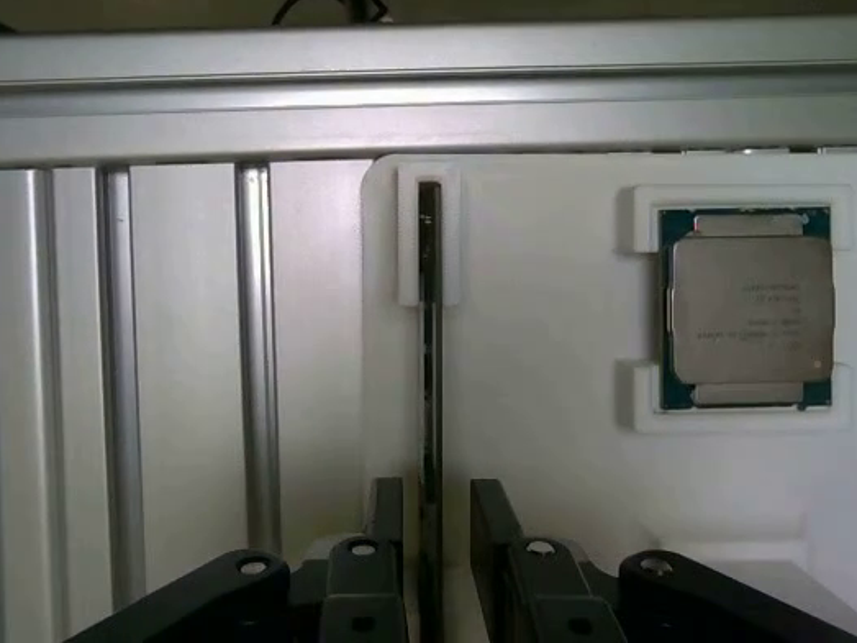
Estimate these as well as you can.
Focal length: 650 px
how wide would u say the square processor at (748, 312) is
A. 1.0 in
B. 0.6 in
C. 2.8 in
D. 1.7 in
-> D
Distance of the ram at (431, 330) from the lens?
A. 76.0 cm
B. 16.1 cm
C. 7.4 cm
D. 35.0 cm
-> B
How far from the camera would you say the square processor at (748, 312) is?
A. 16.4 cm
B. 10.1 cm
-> A
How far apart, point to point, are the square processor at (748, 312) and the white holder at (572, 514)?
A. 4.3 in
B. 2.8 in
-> B
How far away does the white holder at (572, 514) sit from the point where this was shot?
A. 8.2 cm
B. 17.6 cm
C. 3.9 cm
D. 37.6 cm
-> B
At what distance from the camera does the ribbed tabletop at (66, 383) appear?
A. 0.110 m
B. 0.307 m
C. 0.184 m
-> C
